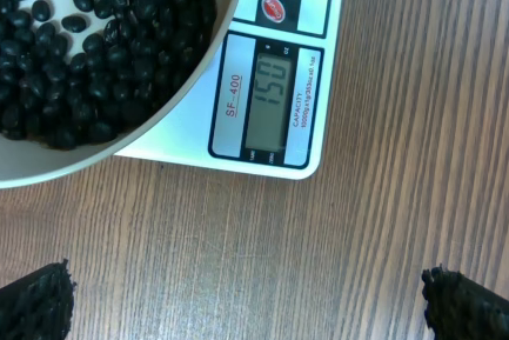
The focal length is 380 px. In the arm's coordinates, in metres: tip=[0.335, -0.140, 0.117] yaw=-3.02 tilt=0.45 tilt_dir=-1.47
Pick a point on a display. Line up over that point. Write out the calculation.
Display: at (273, 100)
Where the gripper would land: (255, 209)
Error right in the picture ≈ 0.010 m
Error up in the picture ≈ 0.061 m
Picture right, in the arm's axes = (cos(yaw), sin(yaw)) = (cos(-3.02), sin(-3.02)) = (-0.993, -0.121)
Picture up, in the arm's axes = (-sin(yaw), cos(yaw)) = (0.121, -0.993)
Move = error right · picture right + error up · picture up = 0.010 · (-0.993, -0.121) + 0.061 · (0.121, -0.993) = (-0.003, -0.062) m
Goal = tip + move = (0.335, -0.140) + (-0.003, -0.062) = (0.332, -0.202) m
Distance to move = √((-0.003)² + (-0.062)²) = 0.062 m
Lined up before moving (within 0.02 m)? 0.062 ≥ 0.02, so no
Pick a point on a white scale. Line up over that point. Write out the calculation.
White scale: at (310, 10)
Where the gripper would land: (255, 209)
Error right in the picture ≈ 0.030 m
Error up in the picture ≈ 0.110 m
Picture right, in the arm's axes = (cos(yaw), sin(yaw)) = (cos(-3.02), sin(-3.02)) = (-0.993, -0.121)
Picture up, in the arm's axes = (-sin(yaw), cos(yaw)) = (0.121, -0.993)
Move = error right · picture right + error up · picture up = 0.030 · (-0.993, -0.121) + 0.110 · (0.121, -0.993) = (-0.016, -0.113) m
Goal = tip + move = (0.335, -0.140) + (-0.016, -0.113) = (0.319, -0.253) m
Distance to move = √((-0.016)² + (-0.113)²) = 0.114 m
Lined up before moving (within 0.02 m)? 0.114 ≥ 0.02, so no
